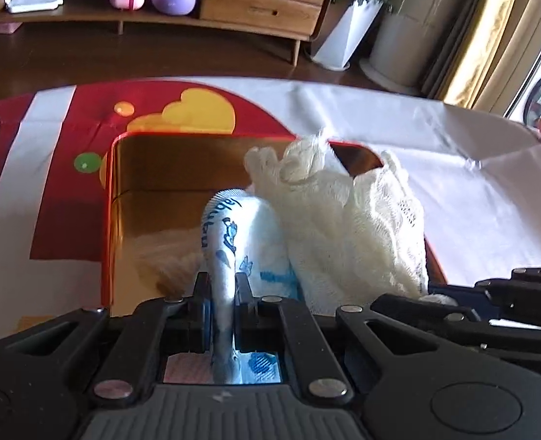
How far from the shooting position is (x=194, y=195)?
0.806ft

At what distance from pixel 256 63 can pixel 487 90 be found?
3.660ft

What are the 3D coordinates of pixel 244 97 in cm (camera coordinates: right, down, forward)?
(-2.5, -12.6, 36.2)

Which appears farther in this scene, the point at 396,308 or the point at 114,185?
the point at 114,185

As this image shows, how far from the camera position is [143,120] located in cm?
29.4

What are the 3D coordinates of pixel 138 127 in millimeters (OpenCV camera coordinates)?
(-109, -77, 285)

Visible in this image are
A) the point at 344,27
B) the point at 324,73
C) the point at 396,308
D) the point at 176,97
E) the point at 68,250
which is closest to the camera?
the point at 396,308

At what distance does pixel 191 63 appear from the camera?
1.298 metres

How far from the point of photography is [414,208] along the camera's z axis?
0.186 metres

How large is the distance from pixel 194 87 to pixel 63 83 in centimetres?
98.5

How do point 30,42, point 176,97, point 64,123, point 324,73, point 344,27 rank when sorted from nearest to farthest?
1. point 64,123
2. point 176,97
3. point 30,42
4. point 344,27
5. point 324,73

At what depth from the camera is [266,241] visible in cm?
17.2

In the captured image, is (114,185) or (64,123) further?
(64,123)

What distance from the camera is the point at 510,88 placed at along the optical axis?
1401 mm

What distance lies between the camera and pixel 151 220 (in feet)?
0.753

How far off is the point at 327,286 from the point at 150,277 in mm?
98

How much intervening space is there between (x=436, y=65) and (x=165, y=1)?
4.004ft

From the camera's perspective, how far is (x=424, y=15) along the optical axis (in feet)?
4.464

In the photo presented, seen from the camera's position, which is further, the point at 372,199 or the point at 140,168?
the point at 140,168

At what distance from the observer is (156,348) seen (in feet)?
0.239

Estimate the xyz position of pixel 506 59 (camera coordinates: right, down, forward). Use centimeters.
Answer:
(113.0, -69.9, 132.2)

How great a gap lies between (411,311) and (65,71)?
134.3cm

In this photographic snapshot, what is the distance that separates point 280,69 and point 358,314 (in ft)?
4.988
